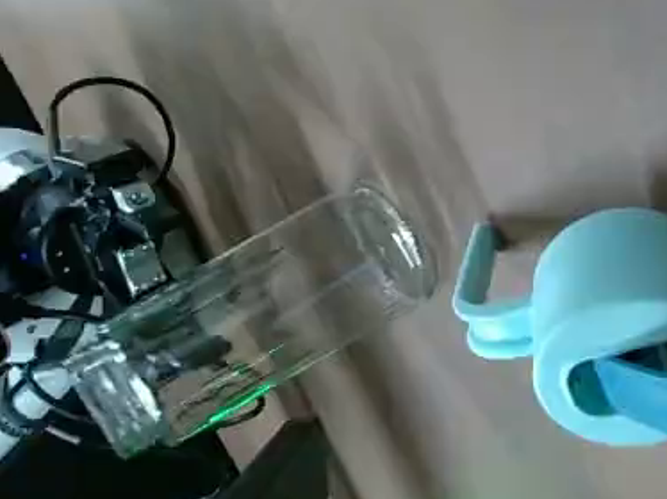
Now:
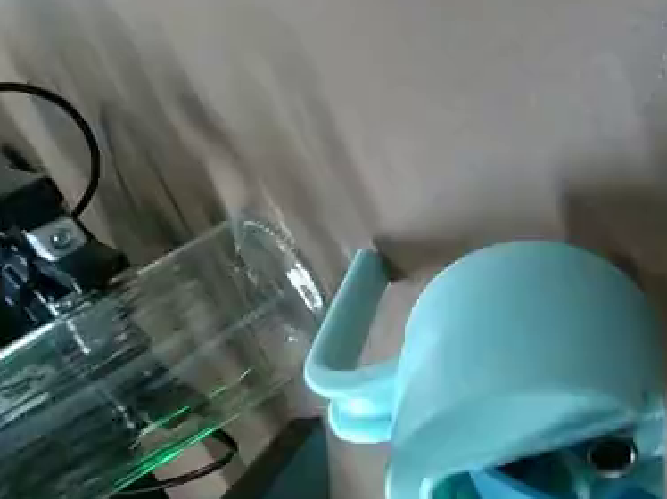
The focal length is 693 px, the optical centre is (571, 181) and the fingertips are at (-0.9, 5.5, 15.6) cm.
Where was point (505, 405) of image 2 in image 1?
[620, 313]
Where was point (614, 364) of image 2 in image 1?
out of view
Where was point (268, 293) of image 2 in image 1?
[370, 253]
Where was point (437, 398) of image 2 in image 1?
[571, 310]
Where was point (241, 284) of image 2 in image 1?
[346, 243]
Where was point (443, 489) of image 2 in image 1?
[573, 376]
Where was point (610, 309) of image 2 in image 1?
out of view
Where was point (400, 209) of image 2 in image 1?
[511, 190]
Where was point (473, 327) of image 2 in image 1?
[592, 265]
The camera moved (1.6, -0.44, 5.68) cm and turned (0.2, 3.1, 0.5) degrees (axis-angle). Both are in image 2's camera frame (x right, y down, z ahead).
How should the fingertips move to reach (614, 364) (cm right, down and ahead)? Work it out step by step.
Match in image 1: out of view, so can't triangulate
Estimated depth ≈ 13.8 cm
Right of the camera = (x - centre x) * depth / focal length = (614 - 571) * 13.8 / 693 = 0.9 cm
Down from the camera = (y - centre y) * depth / focal length = (364 - 181) * 13.8 / 693 = 3.6 cm
From the fingertips = (right, down, depth) - fingertips = (0.9, 3.6, 13.8) - (-0.9, 5.5, 15.6) = (1.8, -1.9, -1.8) cm
Between the fingers? no
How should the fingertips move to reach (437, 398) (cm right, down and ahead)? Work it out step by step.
Match in image 1: (571, 310)
Lens distortion: small
Without the rotation = (571, 310) rotated by (-0.2, -3.1, -0.5) degrees = (535, 313)
Disparity in x = 535 - 437 = 98 px
Pixels from centre = 535 - 571 = -36 px
Depth = (focal length * move right - pixels from centre * move ahead) / disparity = (693 * 1.6 - (-36) * 5.68) / 98 = (1108.8 - (-204.48)) / 98 = 1313.28 / 98 = 13.4 cm
Right of the camera = (x - centre x) * depth / focal length = (437 - 571) * 13.4 / 693 = -2.6 cm
Down from the camera = (y - centre y) * depth / focal length = (398 - 181) * 13.4 / 693 = 4.2 cm
From the fingertips = (right, down, depth) - fingertips = (-2.6, 4.2, 13.4) - (-0.9, 5.5, 15.6) = (-1.7, -1.3, -2.2) cm
Between the fingers? maybe
